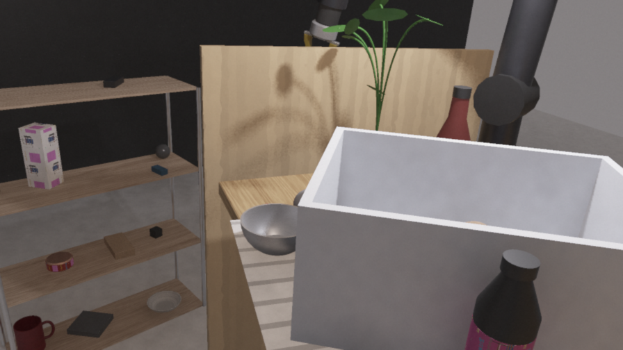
**Question:** Compute the depth of the bottle located at 507,307 in camera coordinates. No need to be exact. Tell me briefly.
**Answer:** Maybe 16 in.

**Question:** Which is closer: the bowl located at 271,226, pixel 605,244? Tell me briefly.
**Answer:** The nearer one is pixel 605,244.

**Question:** Camera-to-pixel 228,287 range? No need to be exact. Tell me briefly.
**Answer:** 46 in from the camera.

**Question:** What is the distance between the camera and pixel 275,85? No need to be exact. Tell me briefly.
**Answer:** Around 40 in.

**Question:** Any idea how far the bowl located at 271,226 is from the bottle located at 507,307? No need to be exact. Tell me briefly.
**Answer:** My estimate is 17 in.

